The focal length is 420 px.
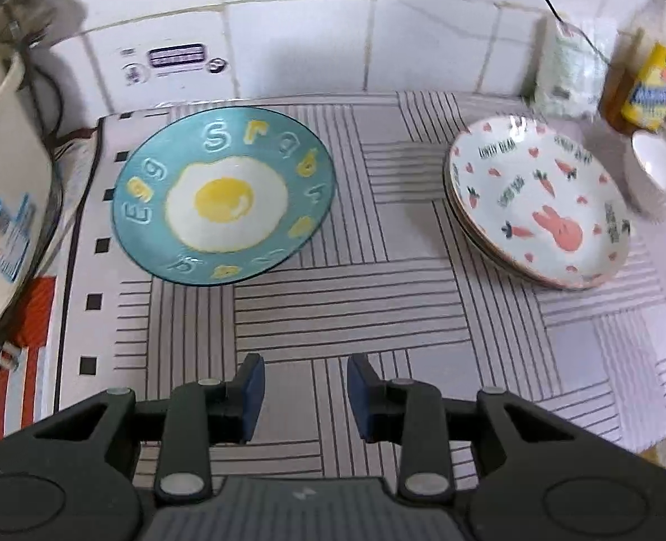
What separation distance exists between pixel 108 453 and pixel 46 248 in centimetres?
35.8

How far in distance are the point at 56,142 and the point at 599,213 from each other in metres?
0.615

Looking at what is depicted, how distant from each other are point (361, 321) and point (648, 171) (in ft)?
1.391

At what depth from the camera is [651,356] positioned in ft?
1.022

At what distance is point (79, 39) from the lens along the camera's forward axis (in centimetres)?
32.3

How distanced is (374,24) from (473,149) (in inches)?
6.71

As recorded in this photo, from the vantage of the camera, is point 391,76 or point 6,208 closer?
point 6,208

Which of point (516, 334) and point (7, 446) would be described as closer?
point (7, 446)

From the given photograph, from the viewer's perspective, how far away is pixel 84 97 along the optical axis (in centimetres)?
38.5

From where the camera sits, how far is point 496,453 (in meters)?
0.073

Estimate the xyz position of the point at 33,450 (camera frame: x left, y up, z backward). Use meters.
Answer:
(0.055, -0.034, -0.057)

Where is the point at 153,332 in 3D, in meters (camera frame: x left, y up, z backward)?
(0.141, -0.049, -0.303)

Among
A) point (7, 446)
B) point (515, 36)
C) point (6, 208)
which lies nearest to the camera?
point (7, 446)

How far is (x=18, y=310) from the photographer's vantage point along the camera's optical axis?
30.1 centimetres

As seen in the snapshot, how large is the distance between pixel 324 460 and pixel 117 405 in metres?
0.212

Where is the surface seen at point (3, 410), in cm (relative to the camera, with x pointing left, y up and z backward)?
(27.6, -12.2, -25.6)

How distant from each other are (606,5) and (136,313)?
633mm

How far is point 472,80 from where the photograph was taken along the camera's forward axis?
1.531ft

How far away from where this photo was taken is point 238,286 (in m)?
0.328

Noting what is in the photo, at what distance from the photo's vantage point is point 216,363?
0.295 meters

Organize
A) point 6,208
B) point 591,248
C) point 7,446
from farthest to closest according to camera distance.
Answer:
point 591,248
point 6,208
point 7,446

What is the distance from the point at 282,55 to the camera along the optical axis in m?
0.405

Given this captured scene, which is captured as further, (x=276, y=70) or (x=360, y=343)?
(x=276, y=70)
